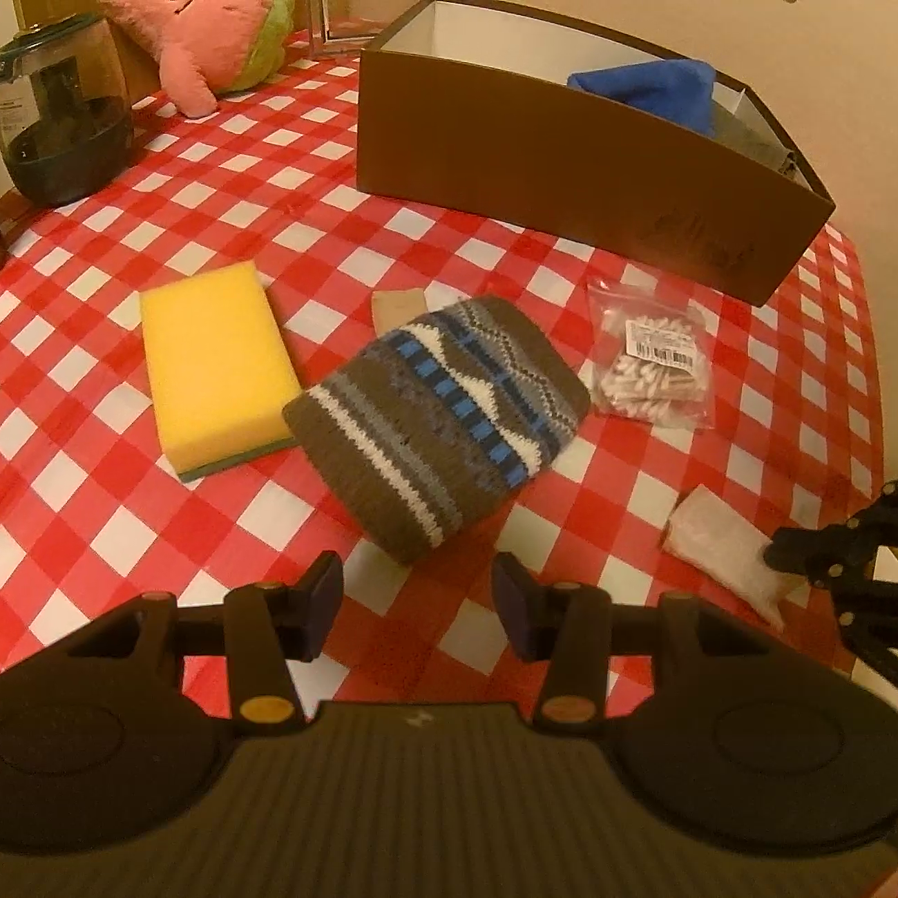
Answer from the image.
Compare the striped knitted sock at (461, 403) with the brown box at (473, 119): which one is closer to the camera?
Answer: The striped knitted sock
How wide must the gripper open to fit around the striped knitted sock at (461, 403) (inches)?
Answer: 3.5in
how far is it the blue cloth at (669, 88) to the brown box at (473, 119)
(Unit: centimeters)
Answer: 24.4cm
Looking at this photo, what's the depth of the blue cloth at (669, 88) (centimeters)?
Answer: 35.3cm
